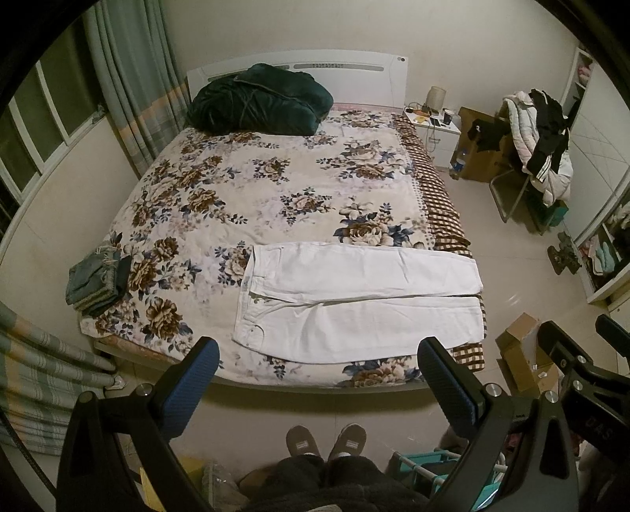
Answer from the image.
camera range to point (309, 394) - 1013 millimeters
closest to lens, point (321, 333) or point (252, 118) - point (321, 333)
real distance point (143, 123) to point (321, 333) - 1769 millimeters
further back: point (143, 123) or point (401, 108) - point (401, 108)
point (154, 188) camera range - 1055 millimeters
